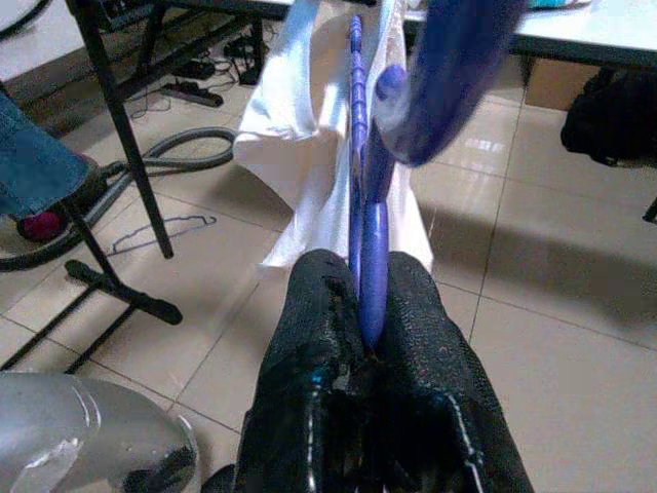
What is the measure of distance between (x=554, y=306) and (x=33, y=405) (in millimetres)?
1018

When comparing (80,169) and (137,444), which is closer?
(137,444)

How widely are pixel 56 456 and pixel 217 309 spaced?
26.03 inches

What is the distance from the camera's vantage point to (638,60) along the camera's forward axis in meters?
0.407

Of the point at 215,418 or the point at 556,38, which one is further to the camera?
the point at 215,418

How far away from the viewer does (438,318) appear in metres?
0.069

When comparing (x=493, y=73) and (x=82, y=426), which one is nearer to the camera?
(x=493, y=73)

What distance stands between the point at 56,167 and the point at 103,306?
44.2 centimetres

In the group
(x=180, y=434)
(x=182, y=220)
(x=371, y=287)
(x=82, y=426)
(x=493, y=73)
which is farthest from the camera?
(x=182, y=220)

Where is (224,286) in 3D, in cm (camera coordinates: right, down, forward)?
(-25.0, 10.4, 103.5)

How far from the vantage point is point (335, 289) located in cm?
7.1

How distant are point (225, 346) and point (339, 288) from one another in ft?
2.981

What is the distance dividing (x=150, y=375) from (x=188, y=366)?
8.0cm

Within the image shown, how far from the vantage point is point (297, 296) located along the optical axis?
72 mm

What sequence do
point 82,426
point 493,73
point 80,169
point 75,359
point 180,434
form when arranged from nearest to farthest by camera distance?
1. point 493,73
2. point 82,426
3. point 180,434
4. point 80,169
5. point 75,359

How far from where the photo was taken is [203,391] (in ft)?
2.824

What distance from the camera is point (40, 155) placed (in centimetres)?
67.1

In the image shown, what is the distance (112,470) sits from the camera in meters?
0.397

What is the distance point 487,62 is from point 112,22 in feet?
2.695

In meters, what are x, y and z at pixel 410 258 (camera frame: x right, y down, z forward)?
(0.017, 0.003, 0.083)

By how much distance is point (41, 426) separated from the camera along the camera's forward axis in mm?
320

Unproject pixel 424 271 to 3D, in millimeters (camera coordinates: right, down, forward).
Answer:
(19, 5, 82)

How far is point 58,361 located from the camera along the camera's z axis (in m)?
0.926
